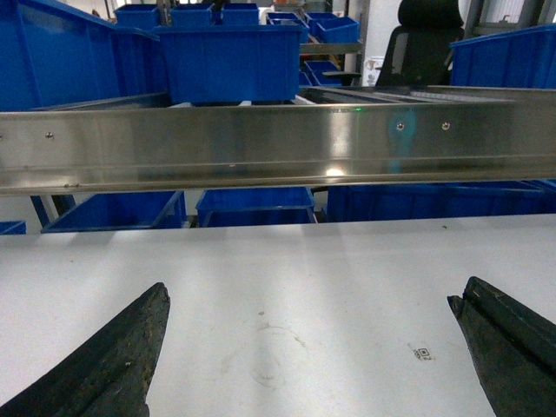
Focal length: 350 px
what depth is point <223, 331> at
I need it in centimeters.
34.8 centimeters from the camera.
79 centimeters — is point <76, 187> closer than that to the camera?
Yes.
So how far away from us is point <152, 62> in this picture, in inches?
Depth: 35.1 inches.
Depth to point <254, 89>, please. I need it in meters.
I'd estimate 0.868 meters.
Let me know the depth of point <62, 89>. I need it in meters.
Roughly 0.573 meters.
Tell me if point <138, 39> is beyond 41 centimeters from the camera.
Yes.
